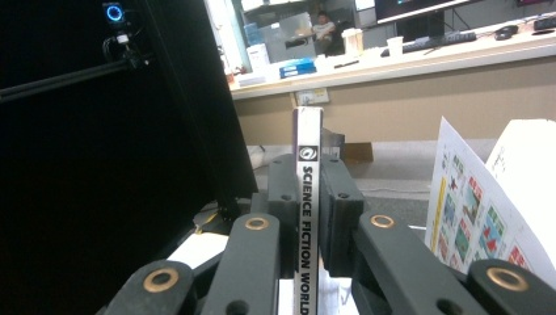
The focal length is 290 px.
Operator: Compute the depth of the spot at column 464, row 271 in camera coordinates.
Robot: 20.4 centimeters.
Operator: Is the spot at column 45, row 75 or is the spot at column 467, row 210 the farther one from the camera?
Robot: The spot at column 45, row 75.
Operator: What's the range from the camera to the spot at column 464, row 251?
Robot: 20.6 centimeters.
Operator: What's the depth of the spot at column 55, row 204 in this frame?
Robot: 108.2 centimeters.
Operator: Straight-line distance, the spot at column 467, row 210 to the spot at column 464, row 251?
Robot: 3.1 centimeters.
